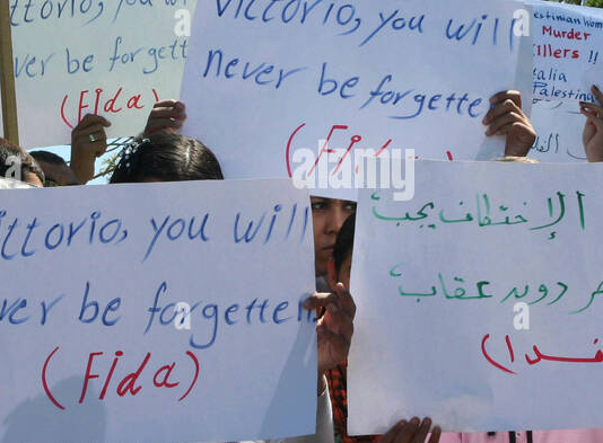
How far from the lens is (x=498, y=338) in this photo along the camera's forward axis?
110 inches

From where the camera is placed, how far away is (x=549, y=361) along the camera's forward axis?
2785mm

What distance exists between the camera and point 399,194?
283cm

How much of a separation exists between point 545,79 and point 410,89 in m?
1.02

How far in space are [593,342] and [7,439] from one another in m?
1.11

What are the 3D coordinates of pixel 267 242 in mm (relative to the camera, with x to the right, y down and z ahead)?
(-64, 40, 2729)

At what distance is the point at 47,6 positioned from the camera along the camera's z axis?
4.64 metres

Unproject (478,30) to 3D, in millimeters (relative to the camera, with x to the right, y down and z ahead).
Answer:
(429, -463, 3552)

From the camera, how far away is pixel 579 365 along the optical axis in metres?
2.79

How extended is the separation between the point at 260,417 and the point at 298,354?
0.14m

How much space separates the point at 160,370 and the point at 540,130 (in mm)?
2263

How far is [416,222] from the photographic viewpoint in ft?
9.23

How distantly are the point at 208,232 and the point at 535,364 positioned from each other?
67 centimetres

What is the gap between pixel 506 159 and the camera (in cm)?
314

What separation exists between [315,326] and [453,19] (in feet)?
3.72

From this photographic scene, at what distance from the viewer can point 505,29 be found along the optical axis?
3.55 m

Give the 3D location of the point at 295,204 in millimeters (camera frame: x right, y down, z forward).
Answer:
(-11, -31, 2723)

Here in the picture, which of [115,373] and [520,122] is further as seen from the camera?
[520,122]

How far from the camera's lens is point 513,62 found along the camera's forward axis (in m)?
3.53
